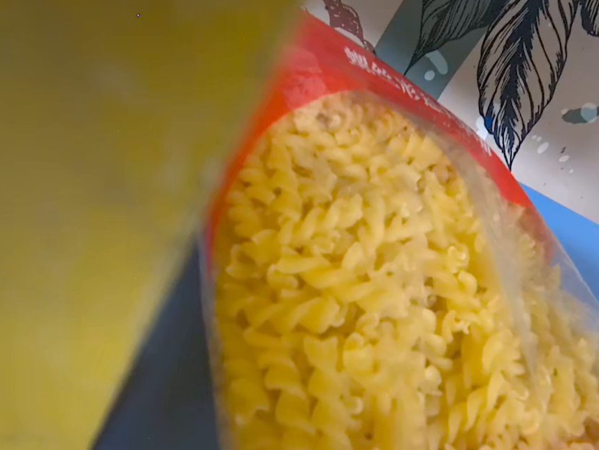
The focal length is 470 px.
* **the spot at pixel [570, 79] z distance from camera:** 46.7 centimeters
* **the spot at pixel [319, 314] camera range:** 9.6 centimeters
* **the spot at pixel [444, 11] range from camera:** 42.4 centimeters
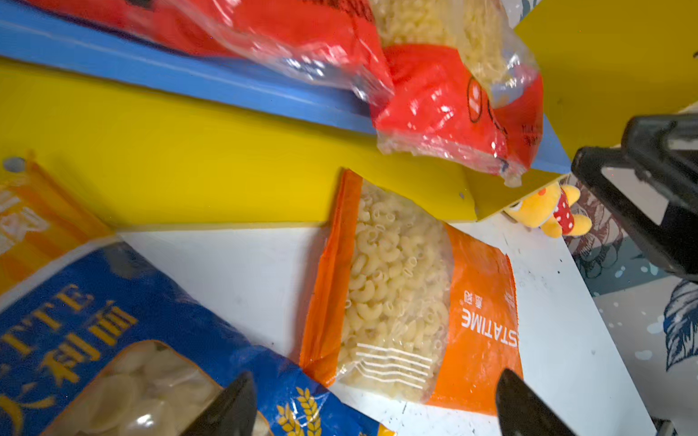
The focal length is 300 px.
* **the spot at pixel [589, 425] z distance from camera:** 38.4 centimeters
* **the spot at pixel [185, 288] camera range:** 22.0 centimeters
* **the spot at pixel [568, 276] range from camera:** 52.7 centimeters
